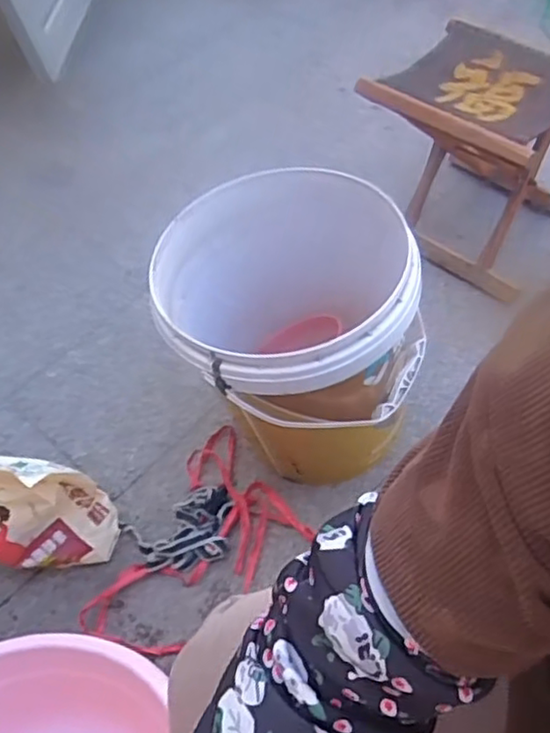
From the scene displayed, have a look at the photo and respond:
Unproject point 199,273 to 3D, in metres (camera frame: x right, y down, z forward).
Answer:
(-0.091, -0.121, 0.870)

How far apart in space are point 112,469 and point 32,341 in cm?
32.1

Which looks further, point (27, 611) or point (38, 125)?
point (38, 125)

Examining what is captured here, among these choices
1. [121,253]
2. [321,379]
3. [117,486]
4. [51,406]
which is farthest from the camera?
[121,253]

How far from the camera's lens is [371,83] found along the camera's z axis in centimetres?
105.0

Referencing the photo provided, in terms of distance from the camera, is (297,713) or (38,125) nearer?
(297,713)

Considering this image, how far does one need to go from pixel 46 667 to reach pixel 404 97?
939mm

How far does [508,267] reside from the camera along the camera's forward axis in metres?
1.09

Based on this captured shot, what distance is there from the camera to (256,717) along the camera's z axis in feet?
0.94

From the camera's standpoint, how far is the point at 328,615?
0.28m

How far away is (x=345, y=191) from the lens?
2.689 feet

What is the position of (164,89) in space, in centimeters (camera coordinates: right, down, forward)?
(-25.5, -69.2, 168.6)

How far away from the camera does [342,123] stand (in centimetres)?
150.4

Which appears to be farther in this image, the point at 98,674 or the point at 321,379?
the point at 98,674

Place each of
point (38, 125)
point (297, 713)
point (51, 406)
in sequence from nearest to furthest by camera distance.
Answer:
point (297, 713) → point (51, 406) → point (38, 125)

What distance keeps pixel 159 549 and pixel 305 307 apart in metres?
0.40

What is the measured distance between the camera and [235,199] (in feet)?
2.80

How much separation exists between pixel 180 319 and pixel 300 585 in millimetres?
574

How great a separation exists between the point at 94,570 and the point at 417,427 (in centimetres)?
51.0

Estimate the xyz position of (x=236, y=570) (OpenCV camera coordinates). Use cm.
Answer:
(-4.5, 28.2, 88.6)

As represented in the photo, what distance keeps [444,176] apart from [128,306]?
695 mm

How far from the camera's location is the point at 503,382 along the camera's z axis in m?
0.22

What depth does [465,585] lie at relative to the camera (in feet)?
0.75
